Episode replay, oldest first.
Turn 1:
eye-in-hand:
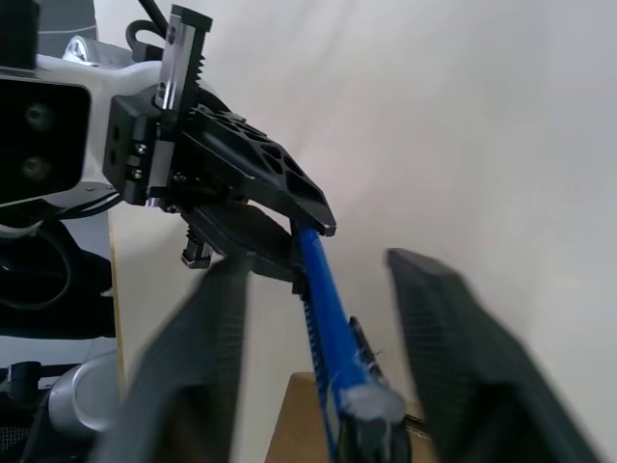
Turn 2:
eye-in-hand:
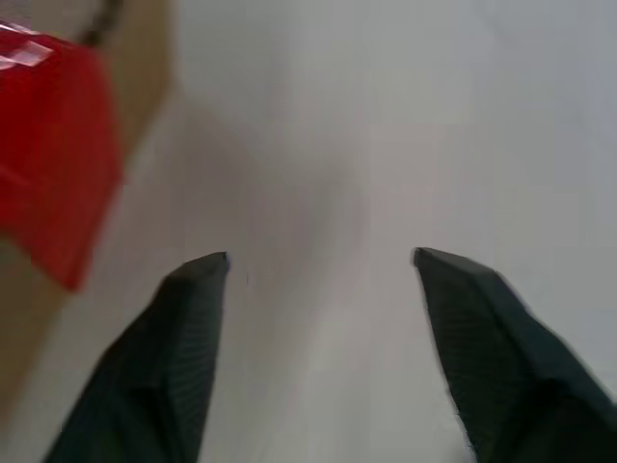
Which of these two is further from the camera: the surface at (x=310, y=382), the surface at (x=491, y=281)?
the surface at (x=310, y=382)
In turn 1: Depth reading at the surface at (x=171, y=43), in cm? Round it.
around 13 cm
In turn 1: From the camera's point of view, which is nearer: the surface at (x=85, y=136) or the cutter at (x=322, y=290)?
the cutter at (x=322, y=290)
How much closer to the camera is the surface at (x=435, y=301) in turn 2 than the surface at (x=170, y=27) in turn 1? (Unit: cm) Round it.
4 cm
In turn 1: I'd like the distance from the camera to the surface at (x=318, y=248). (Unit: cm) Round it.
around 11 cm
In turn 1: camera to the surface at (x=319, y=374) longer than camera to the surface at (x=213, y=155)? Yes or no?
no
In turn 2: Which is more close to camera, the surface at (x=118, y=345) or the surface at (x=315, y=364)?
the surface at (x=118, y=345)
